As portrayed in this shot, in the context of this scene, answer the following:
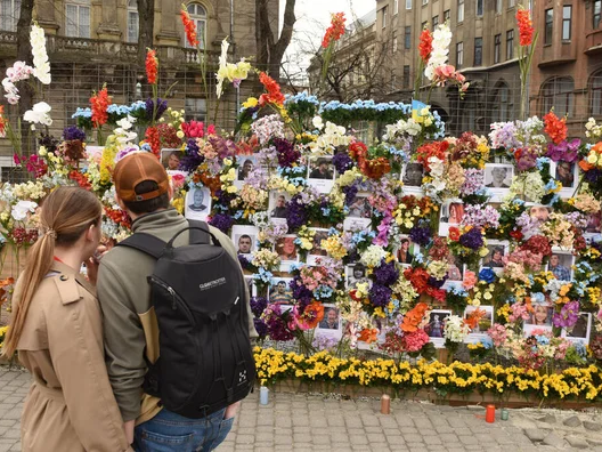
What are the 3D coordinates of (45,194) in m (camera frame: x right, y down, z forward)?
(-2.44, -0.30, 6.30)

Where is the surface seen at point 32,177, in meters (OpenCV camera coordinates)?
(-2.68, -0.48, 6.60)

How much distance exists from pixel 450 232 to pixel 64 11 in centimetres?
2660

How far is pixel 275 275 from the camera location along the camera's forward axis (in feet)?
19.3

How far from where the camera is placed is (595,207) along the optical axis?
5.45m

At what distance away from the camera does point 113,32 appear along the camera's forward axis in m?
27.9

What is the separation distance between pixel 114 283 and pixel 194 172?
11.5ft

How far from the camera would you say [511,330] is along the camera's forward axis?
556 centimetres

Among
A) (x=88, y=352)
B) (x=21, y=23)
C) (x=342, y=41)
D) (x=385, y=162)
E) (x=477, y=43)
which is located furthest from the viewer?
(x=477, y=43)

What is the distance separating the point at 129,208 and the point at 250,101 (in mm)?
3325

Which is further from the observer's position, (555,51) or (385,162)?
(555,51)

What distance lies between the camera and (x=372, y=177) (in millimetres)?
5568

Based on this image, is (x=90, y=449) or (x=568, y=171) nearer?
(x=90, y=449)

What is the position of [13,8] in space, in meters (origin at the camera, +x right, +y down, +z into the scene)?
(-11.99, -9.05, 27.55)

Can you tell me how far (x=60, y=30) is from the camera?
90.7ft

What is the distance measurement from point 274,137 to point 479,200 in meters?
1.85

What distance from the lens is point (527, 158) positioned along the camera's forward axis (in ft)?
18.0

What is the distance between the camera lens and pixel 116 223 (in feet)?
19.4

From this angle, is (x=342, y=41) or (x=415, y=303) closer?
(x=415, y=303)

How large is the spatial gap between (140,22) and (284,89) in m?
3.70

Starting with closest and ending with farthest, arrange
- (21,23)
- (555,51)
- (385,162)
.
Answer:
(385,162)
(21,23)
(555,51)

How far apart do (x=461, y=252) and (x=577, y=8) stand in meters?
31.1

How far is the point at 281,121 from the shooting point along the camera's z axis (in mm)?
5811
